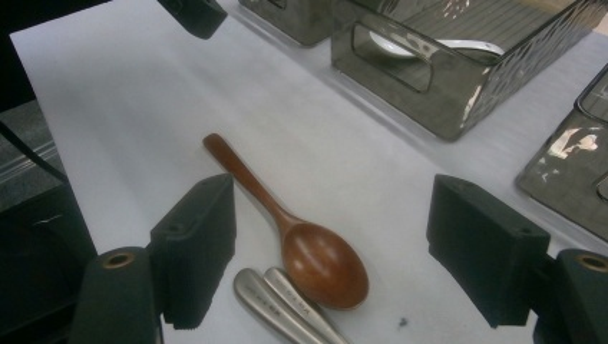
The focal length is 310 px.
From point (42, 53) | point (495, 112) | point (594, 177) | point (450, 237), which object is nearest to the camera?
point (450, 237)

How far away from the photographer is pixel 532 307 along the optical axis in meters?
0.070

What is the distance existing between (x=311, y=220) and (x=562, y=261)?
0.552 ft

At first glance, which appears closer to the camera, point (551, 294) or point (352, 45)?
point (551, 294)

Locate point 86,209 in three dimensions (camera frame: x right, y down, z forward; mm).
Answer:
(-170, 30, 243)

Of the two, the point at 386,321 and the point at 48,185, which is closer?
the point at 386,321

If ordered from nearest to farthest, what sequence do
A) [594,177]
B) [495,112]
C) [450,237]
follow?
[450,237], [594,177], [495,112]

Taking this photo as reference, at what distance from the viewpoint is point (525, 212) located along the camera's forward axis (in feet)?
0.706

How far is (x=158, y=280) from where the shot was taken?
6.6 centimetres

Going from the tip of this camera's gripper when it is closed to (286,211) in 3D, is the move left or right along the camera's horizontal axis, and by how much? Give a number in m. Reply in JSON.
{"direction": "left", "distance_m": 0.021}

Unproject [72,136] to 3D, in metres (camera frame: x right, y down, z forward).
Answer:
(-0.217, -0.033, 0.290)

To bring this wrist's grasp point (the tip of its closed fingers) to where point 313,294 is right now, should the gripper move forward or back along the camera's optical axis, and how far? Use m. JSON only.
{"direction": "forward", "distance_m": 0.064}

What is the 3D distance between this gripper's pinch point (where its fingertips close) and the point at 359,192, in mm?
127

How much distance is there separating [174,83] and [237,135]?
0.108 metres

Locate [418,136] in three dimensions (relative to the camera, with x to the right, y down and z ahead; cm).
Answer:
(9.6, -3.0, 26.2)

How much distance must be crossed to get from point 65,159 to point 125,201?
84mm

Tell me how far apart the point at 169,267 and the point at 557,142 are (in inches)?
8.72

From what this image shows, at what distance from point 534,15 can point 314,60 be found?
0.257 m

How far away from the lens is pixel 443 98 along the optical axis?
22.9 centimetres

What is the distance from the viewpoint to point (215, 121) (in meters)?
0.289

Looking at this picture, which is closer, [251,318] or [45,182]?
[251,318]

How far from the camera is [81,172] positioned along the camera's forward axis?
0.868 ft

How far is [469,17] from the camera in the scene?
0.354 meters

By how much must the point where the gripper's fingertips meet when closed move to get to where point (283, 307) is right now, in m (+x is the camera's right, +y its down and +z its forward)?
(-0.021, 0.074, 0.073)

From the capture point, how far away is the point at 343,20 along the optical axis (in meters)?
0.270

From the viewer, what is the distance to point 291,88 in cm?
30.9

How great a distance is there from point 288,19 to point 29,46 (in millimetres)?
328
